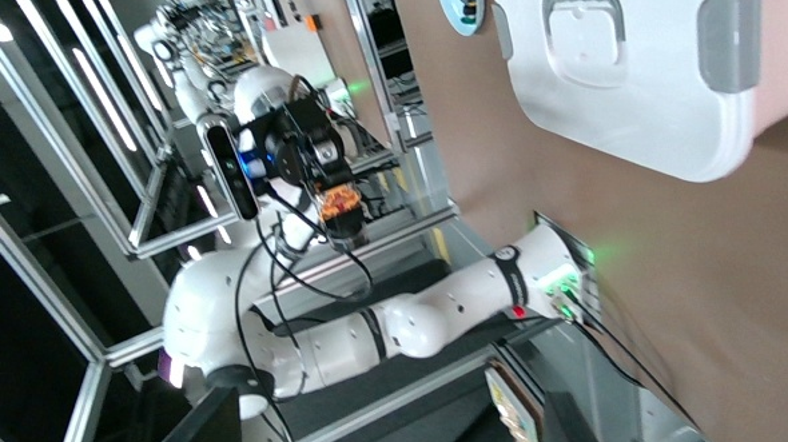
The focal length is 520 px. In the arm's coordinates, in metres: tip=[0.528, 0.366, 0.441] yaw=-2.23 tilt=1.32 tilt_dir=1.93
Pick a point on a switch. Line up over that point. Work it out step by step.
Switch: pixel (339, 200)
Spot straight below the gripper: right of the picture
Offset right in the picture ~ -0.215 m
Offset up in the picture ~ -0.237 m
Picture right, in the arm's axes = (cos(yaw), sin(yaw)) = (cos(-2.23), sin(-2.23)) = (-0.612, -0.790)
Picture up, in the arm's axes = (-sin(yaw), cos(yaw)) = (0.790, -0.612)
Move = offset right * picture right + offset up * picture up = -0.215 * (-0.612, -0.790) + (-0.237) * (0.790, -0.612) = (-0.056, 0.315) m
Target = tip + move = (0.528, 0.366) + (-0.056, 0.315) = (0.472, 0.681) m
Distance to move = sqrt((-0.056)**2 + 0.315**2) = 0.320 m
Lined up to begin with (within 0.02 m)? 0.320 >= 0.02, so no
